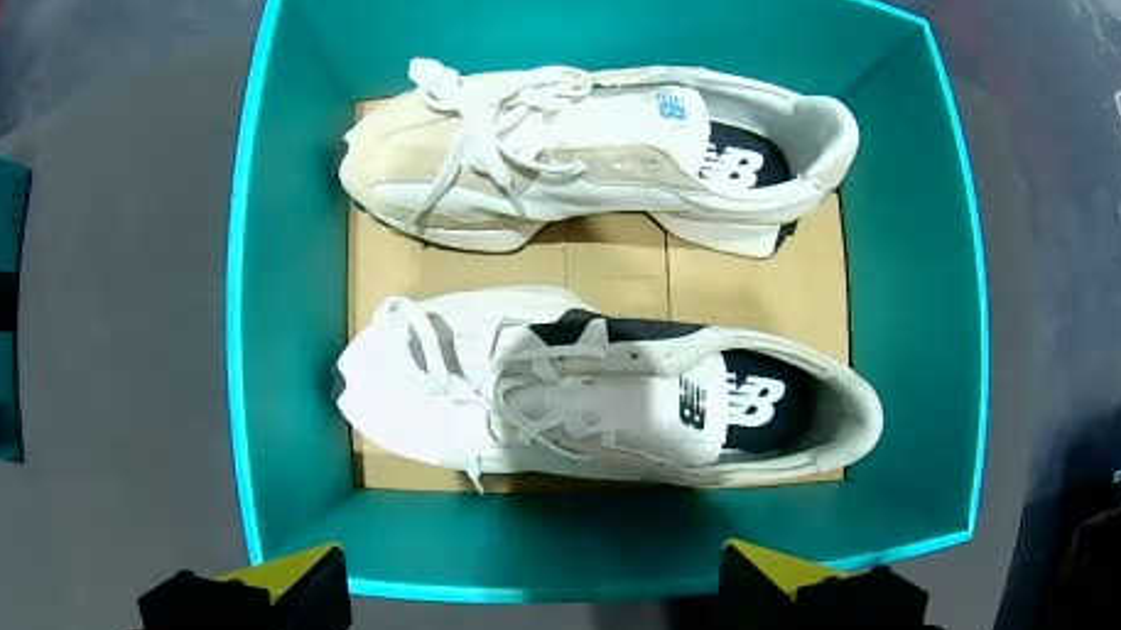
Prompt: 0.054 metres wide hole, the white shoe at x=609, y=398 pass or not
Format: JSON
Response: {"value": false}

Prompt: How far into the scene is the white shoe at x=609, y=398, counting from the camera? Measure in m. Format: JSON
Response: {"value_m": 0.234}

